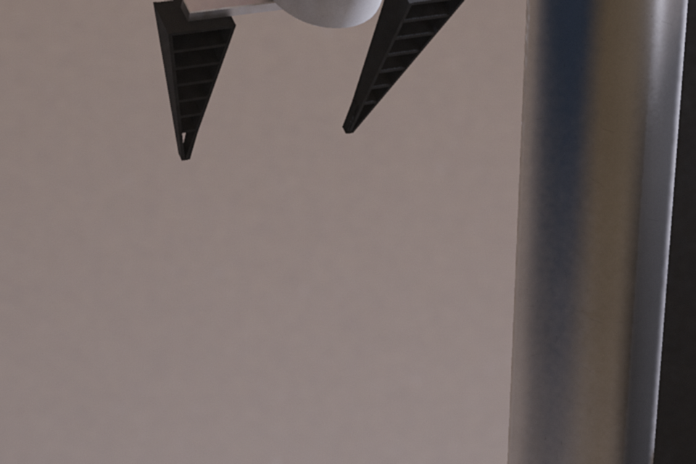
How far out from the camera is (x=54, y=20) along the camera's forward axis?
4.446 meters

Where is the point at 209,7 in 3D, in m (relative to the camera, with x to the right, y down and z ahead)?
(-0.060, -0.098, 0.741)

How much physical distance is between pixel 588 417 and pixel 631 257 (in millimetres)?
55

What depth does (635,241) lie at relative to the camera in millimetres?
525

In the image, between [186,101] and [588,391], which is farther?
[186,101]

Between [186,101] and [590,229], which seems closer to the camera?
[590,229]

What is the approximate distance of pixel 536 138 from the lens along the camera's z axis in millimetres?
525

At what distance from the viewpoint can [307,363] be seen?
9.920ft

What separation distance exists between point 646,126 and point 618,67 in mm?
21

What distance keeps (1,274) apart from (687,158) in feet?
8.878

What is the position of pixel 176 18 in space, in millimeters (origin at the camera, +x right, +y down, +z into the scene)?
(-75, -93, 740)

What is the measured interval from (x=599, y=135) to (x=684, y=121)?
0.513 ft

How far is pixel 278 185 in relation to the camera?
365.5cm

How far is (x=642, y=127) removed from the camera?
512 millimetres

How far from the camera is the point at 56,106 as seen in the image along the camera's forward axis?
3.959 meters

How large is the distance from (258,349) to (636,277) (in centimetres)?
254.8

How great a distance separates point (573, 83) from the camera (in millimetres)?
509

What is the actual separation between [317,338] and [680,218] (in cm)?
244.4

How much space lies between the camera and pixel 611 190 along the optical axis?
517 mm

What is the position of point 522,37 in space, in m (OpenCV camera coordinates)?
(0.466, -0.520, 4.532)

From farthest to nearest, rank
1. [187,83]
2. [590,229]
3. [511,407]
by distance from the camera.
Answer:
[187,83]
[511,407]
[590,229]

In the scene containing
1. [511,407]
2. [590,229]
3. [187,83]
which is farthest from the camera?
[187,83]

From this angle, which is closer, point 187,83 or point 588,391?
point 588,391
